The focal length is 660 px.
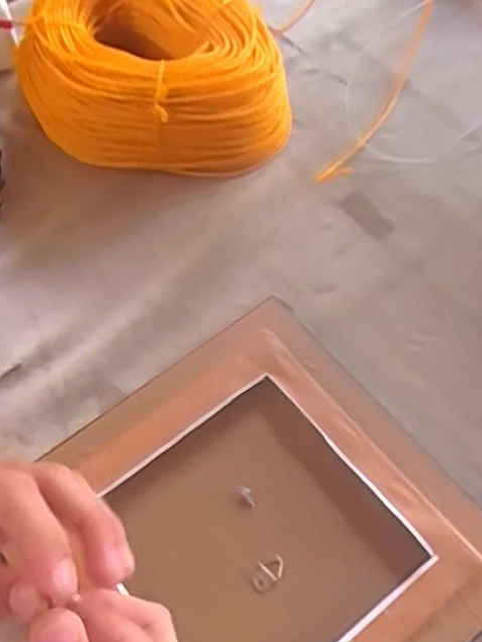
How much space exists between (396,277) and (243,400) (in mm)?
163

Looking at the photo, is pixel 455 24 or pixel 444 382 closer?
pixel 444 382

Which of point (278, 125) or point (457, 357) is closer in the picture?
point (457, 357)

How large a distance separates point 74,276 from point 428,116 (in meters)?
0.33

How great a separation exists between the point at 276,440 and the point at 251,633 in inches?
4.70

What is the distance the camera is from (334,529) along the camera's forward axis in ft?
1.32

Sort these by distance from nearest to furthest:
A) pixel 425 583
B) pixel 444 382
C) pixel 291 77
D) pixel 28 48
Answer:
pixel 425 583 → pixel 444 382 → pixel 28 48 → pixel 291 77

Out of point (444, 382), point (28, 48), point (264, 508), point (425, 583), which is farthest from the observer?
point (28, 48)

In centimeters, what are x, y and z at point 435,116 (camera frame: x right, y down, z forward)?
(16.7, -17.4, 58.8)

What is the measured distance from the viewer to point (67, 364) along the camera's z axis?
46.9 cm

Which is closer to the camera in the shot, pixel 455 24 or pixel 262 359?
pixel 262 359

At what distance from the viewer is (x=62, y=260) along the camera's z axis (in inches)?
20.55

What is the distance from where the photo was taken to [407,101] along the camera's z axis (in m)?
0.59

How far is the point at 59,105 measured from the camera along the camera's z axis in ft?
1.71

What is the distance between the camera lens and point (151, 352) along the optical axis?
47.4 cm

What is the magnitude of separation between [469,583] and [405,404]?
127 mm

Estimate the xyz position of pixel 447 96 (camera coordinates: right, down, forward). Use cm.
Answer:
(18.0, -19.5, 60.1)

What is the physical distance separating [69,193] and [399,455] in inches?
13.29

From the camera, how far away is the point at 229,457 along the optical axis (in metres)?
0.42

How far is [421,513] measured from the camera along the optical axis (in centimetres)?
40.1

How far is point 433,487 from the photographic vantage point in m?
0.42

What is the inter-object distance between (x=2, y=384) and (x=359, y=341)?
258mm

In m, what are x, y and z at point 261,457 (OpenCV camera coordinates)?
(0.013, 0.088, 0.421)
